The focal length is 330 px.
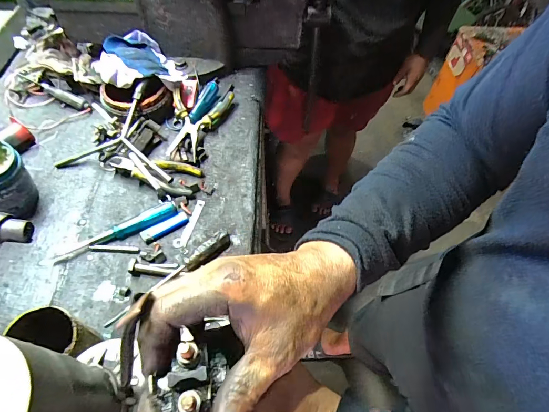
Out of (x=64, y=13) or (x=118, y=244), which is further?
(x=64, y=13)

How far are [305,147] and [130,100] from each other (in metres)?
0.666

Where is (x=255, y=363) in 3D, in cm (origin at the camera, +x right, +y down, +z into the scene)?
(-1.2, 10.0, 21.0)

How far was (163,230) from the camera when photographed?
54.6 centimetres

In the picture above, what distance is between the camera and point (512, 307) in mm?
257

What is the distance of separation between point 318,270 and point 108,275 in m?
0.390

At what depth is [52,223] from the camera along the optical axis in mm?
535

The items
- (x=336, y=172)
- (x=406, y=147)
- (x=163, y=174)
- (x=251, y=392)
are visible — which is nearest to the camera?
(x=251, y=392)

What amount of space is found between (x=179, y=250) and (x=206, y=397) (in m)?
0.356

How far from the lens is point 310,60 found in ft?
2.778

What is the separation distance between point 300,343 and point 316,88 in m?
0.861

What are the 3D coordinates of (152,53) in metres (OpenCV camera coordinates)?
(-0.241, -0.303, 0.660)

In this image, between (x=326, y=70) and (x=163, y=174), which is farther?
(x=326, y=70)

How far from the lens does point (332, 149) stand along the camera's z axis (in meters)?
1.414

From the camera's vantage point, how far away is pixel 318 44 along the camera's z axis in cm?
79.9

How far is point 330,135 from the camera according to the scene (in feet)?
4.500

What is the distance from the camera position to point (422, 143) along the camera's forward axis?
0.335 m

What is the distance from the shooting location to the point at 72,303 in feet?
1.568

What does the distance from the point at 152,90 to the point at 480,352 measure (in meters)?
0.618

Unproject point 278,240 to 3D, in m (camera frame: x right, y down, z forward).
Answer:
(0.019, 0.148, 1.412)

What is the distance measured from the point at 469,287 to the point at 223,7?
63.7cm

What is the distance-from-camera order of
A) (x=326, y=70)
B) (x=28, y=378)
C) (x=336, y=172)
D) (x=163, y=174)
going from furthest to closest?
(x=336, y=172)
(x=326, y=70)
(x=163, y=174)
(x=28, y=378)

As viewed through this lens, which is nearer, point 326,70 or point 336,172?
point 326,70
